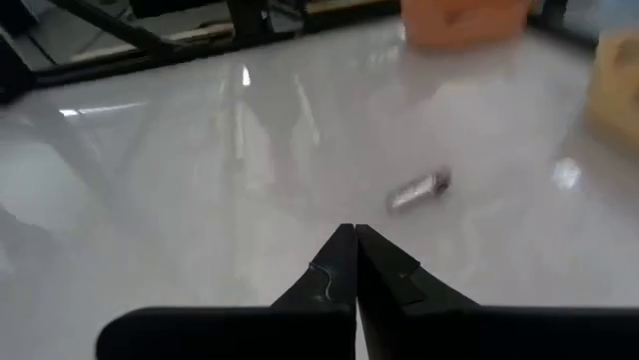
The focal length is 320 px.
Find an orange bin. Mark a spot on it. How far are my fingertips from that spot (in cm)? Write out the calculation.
Where the fingertips would meet: at (353, 237), depth ~ 10.9 cm
Orange bin: at (449, 24), depth ~ 38.4 cm
Forward = object depth - fingertip depth = 38.4 - 10.9 = 27.5 cm
Right of the fingertips ~ 14.2 cm
Down from the fingertips ~ -20.7 cm
Straight-line distance = sqrt(forward**2 + right**2 + down**2) = sqrt(27.5**2 + 14.2**2 + (-20.7)**2) = 37.2 cm
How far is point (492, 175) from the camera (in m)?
0.243
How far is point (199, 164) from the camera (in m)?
0.307
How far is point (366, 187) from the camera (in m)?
0.254
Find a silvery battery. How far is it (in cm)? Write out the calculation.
Pixel: (424, 189)
Edge pixels: (386, 203), (450, 178)
Apparent size = sqrt((450 - 386)**2 + (203 - 178)**2) = 69 px
Actual size ~ 5.1 cm
Depth = focal length * actual size / apparent size = 320 * 5.1 / 69 = 23.7 cm
